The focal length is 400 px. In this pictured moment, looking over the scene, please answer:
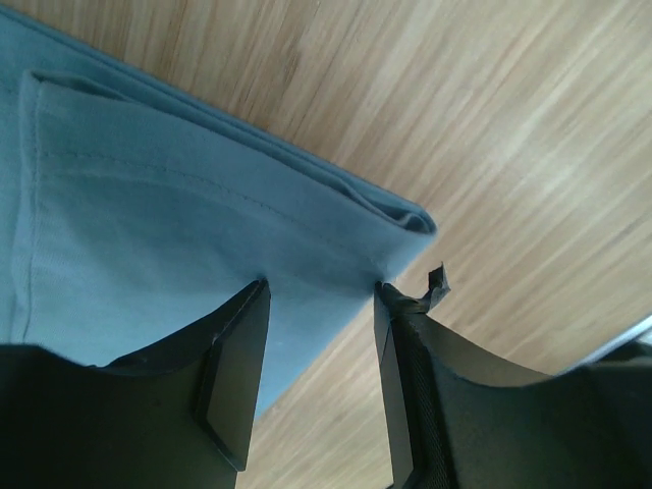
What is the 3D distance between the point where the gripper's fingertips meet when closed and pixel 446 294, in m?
0.07

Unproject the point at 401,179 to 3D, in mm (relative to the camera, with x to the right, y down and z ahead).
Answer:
(25, -22, 137)

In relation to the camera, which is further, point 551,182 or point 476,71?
point 551,182

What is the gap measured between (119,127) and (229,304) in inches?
2.24

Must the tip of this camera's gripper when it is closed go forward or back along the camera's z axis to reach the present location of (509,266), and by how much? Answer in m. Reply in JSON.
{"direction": "forward", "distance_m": 0.029}

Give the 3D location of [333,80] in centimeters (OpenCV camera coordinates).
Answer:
(0.2, -4.5, 11.0)

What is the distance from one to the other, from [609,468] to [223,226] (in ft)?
0.40

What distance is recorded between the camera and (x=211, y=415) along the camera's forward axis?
0.08 meters

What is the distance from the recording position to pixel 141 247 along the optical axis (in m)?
0.14

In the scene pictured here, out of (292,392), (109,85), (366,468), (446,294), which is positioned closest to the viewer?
(109,85)

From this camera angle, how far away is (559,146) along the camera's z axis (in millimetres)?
138

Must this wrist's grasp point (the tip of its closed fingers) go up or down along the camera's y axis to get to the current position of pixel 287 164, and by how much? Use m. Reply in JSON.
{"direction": "up", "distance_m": 0.043}

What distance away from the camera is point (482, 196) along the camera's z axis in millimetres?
148

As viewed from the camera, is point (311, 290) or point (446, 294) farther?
point (446, 294)

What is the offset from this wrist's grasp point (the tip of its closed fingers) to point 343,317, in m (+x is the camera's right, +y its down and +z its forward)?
(0.010, 0.014, 0.027)

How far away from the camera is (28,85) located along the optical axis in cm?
9.7

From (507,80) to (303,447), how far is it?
0.868 ft

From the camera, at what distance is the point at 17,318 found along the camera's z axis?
0.495ft

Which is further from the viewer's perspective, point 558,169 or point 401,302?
point 558,169

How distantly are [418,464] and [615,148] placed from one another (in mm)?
131

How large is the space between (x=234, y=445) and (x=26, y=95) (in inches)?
3.99

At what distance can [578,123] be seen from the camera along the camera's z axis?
13.3cm

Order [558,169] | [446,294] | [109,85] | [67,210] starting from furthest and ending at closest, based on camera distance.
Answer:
1. [446,294]
2. [558,169]
3. [67,210]
4. [109,85]

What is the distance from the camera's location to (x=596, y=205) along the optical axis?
16.1 centimetres

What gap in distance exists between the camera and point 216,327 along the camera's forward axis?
9.6 centimetres

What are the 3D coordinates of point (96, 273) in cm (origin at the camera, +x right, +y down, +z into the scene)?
(-8.3, 1.1, 14.2)

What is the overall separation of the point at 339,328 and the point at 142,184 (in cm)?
10.4
